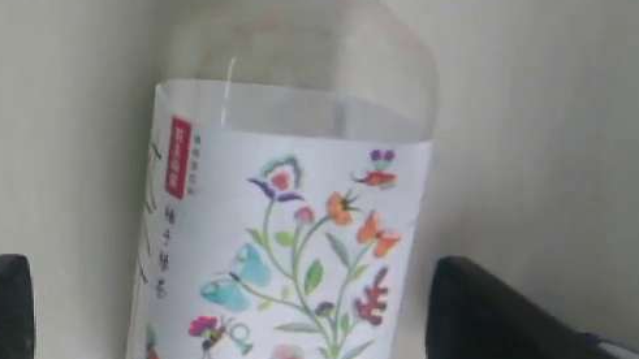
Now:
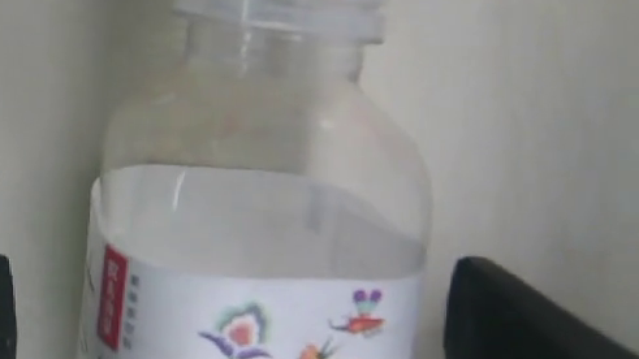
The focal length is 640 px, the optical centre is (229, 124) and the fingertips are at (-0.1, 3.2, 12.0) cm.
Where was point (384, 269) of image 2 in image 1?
[396, 137]
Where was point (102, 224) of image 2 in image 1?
[167, 104]
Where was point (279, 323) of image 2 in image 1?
[311, 173]
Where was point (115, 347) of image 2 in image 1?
[180, 196]
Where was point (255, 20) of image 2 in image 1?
out of view
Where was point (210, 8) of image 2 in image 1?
out of view
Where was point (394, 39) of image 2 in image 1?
out of view
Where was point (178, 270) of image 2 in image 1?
[232, 128]
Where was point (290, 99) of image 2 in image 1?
[321, 4]
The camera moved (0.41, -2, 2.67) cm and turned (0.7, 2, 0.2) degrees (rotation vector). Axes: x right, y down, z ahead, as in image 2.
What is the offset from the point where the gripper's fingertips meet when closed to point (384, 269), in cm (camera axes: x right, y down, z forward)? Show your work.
Same point in image 1: (396, 137)
Lens distortion: small
Corrected for the turn = (396, 137) rotated by (-0.7, -2, -0.2) degrees = (372, 144)
Shift in y = 144 − 269 = -125 px
Pixels from centre = 144 − 124 = 20 px
Depth = (focal length × move down − pixels from centre × move ahead) ÷ shift = (640 × (-2) − 20 × 2.67) ÷ (-125) = (-1280 − 53.4) ÷ (-125) = -1333.4 ÷ (-125) = 10.7 cm
Right of the camera = (x − centre x) × depth ÷ focal length = (384 − 229) × 10.7 ÷ 640 = 2.6 cm
Down from the camera = (y − centre y) × depth ÷ focal length = (269 − 124) × 10.7 ÷ 640 = 2.4 cm
Offset = (right, down, depth) − fingertips = (2.6, 2.4, 10.7) − (-0.1, 3.2, 12.0) = (2.7, -0.8, -1.3) cm
Is that point where the fingertips would close? maybe
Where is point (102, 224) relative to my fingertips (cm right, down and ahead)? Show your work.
Same point in image 1: (167, 104)
Lens distortion: small
Corrected for the turn = (167, 104) rotated by (-0.7, -2, -0.2) degrees = (144, 112)
Shift in y = 112 − 224 = -112 px
Pixels from centre = 112 − 124 = -12 px
Depth = (focal length × move down − pixels from centre × move ahead) ÷ shift = (640 × (-2) − (-12) × 2.67) ÷ (-112) = (-1280 − (-32.04)) ÷ (-112) = -1247.96 ÷ (-112) = 11.1 cm
Right of the camera = (x − centre x) × depth ÷ focal length = (102 − 229) × 11.1 ÷ 640 = -2.2 cm
Down from the camera = (y − centre y) × depth ÷ focal length = (224 − 124) × 11.1 ÷ 640 = 1.7 cm
Offset = (right, down, depth) − fingertips = (-2.2, 1.7, 11.1) − (-0.1, 3.2, 12.0) = (-2.1, -1.5, -0.9) cm
Is that point where the fingertips would close? maybe
